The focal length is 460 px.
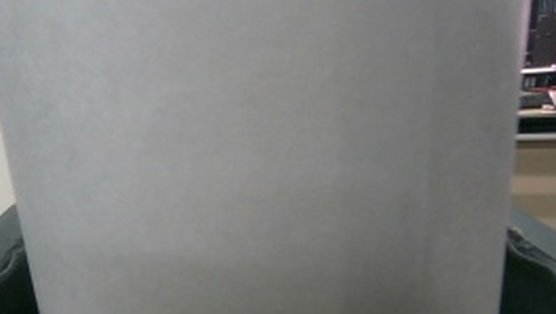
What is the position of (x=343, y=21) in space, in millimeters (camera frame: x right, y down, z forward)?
(6, -12, 43)

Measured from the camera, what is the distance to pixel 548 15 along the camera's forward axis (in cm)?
173.9

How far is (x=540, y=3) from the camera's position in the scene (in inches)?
68.45

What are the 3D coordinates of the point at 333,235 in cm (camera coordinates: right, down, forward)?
(0.6, 0.8, 4.7)

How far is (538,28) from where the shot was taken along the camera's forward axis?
1753mm

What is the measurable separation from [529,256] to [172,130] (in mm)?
60

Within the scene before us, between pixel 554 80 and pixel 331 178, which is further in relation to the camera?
pixel 554 80

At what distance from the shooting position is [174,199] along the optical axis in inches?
1.79

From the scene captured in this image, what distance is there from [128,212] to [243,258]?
13mm

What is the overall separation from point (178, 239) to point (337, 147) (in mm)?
19

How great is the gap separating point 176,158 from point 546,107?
1549 millimetres

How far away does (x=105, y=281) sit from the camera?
1.94 inches

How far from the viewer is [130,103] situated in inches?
1.72

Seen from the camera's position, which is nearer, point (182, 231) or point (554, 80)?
point (182, 231)

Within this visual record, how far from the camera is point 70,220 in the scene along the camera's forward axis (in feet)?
0.162

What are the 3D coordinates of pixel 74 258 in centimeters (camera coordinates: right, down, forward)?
(-2.4, 1.2, 5.1)

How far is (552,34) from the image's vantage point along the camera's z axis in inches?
68.69

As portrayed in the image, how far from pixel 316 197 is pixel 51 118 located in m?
0.029

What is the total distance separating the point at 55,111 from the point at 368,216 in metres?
0.035

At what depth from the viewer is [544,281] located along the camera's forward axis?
0.071m
